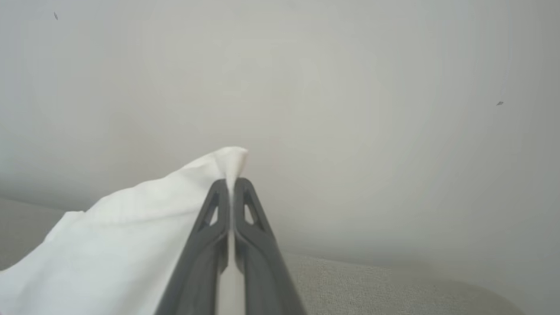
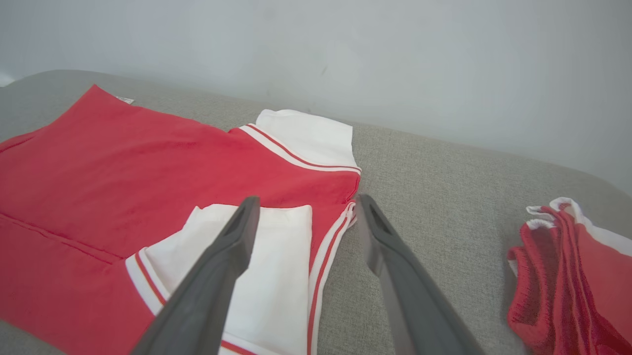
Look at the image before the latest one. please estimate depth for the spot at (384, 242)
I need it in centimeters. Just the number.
51.5
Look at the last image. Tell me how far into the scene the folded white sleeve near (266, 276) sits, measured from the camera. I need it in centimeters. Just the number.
18.2
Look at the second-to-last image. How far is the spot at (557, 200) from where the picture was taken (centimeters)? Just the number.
44.8
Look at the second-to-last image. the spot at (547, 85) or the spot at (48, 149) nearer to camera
spot at (547, 85)
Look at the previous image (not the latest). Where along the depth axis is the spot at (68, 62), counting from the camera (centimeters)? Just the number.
38.9
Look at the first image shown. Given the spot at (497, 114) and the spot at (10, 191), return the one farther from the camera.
spot at (10, 191)
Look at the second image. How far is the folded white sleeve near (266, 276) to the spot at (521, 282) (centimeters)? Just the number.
19.6
